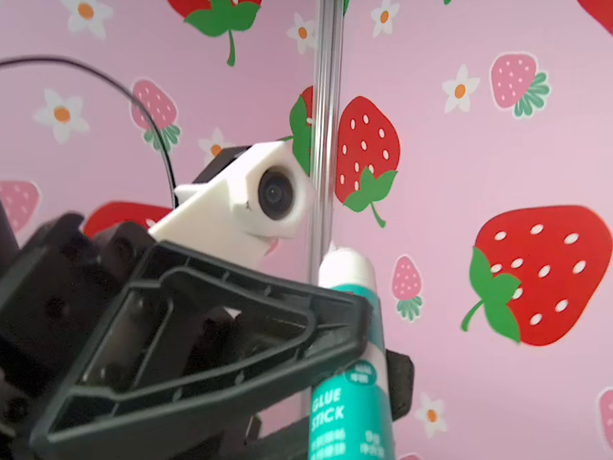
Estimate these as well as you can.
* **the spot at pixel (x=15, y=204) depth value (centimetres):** 63.4
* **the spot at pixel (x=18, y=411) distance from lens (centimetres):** 13.4
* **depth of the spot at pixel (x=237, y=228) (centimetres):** 19.5
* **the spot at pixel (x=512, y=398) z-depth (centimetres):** 55.9
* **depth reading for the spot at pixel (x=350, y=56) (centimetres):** 86.1
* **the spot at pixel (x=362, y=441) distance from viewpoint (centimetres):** 9.1
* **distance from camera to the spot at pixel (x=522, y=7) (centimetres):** 58.8
